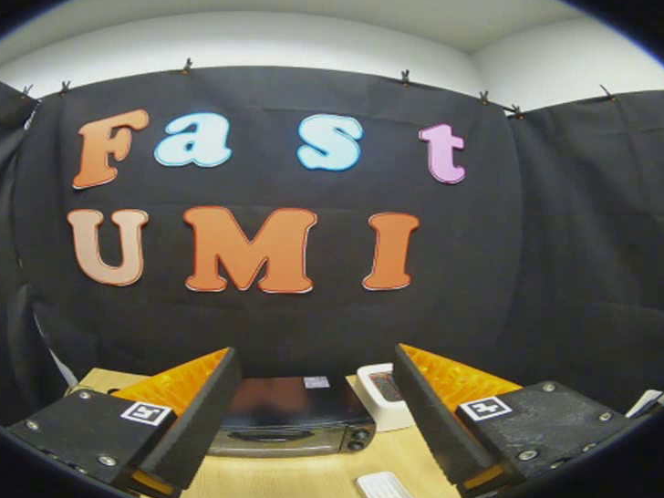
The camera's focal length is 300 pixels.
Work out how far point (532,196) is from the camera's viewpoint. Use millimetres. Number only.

802

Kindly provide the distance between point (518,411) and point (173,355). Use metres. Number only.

0.938

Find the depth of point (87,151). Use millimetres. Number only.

601

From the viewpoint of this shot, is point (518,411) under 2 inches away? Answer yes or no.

No.

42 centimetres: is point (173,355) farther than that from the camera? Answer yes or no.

Yes.

